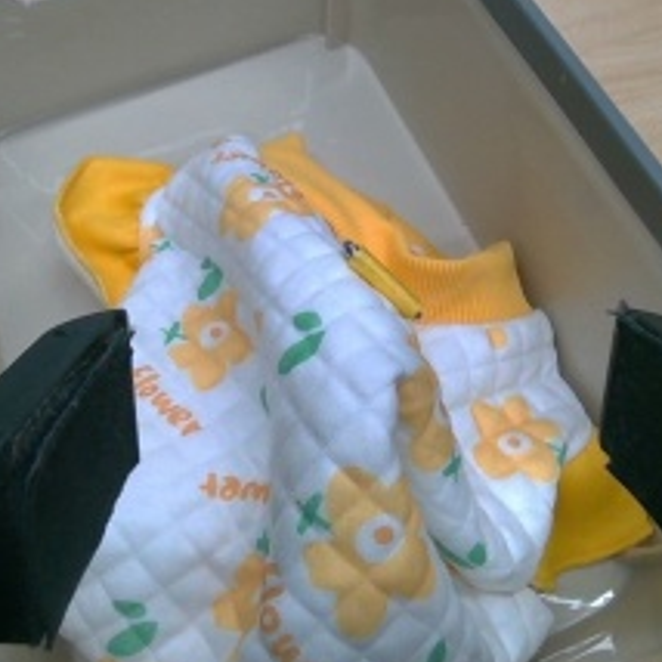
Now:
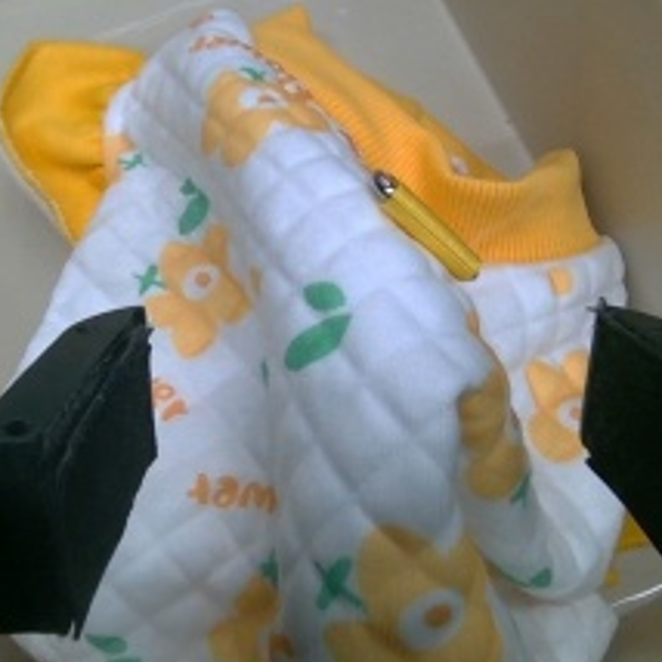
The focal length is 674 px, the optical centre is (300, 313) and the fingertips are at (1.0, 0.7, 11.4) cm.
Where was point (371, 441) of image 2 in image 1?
[337, 410]
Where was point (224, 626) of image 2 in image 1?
[225, 596]
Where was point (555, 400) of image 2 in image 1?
[496, 432]
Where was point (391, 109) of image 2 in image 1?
[366, 209]
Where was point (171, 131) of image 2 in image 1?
[195, 221]
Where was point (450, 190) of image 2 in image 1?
[410, 266]
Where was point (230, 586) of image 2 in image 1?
[231, 562]
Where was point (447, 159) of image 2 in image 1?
[408, 246]
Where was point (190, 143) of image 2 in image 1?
[209, 229]
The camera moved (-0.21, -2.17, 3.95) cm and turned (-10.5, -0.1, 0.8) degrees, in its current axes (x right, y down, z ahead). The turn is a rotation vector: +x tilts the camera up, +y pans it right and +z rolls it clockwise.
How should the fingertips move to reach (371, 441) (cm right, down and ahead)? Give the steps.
Same point in image 1: (337, 410)
Lens distortion: small
Corrected for the turn = (337, 410) rotated by (10.5, 0.1, -0.8) degrees = (338, 285)
Parallax in y = 285 - 441 = -156 px
Pixels from centre = 285 - 313 = -28 px
Depth = (focal length * move down - pixels from centre * move ahead) / parallax = (674 * (-2.17) - (-28) * 3.95) / (-156) = (-1462.58 - (-110.6)) / (-156) = -1351.98 / (-156) = 8.7 cm
Right of the camera = (x - centre x) * depth / focal length = (371 - 300) * 8.7 / 674 = 0.9 cm
Down from the camera = (y - centre y) * depth / focal length = (441 - 313) * 8.7 / 674 = 1.7 cm
From the fingertips = (right, down, depth) - fingertips = (0.9, 1.7, 8.7) - (1.0, 0.7, 11.4) = (-0.1, 1.0, -2.7) cm
Would closing now pinch that exact spot? maybe
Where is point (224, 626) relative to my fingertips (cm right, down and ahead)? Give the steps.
Same point in image 1: (225, 596)
Lens distortion: small
Corrected for the turn = (225, 596) rotated by (10.5, 0.1, -0.8) degrees = (233, 461)
Parallax in y = 461 - 626 = -165 px
Pixels from centre = 461 - 313 = 148 px
Depth = (focal length * move down - pixels from centre * move ahead) / parallax = (674 * (-2.17) - 148 * 3.95) / (-165) = (-1462.58 - 584.6) / (-165) = -2047.18 / (-165) = 12.4 cm
Right of the camera = (x - centre x) * depth / focal length = (224 - 300) * 12.4 / 674 = -1.4 cm
Down from the camera = (y - centre y) * depth / focal length = (626 - 313) * 12.4 / 674 = 5.8 cm
From the fingertips = (right, down, depth) - fingertips = (-1.4, 5.8, 12.4) - (1.0, 0.7, 11.4) = (-2.4, 5.1, 1.0) cm
Would closing now pinch that exact spot? no
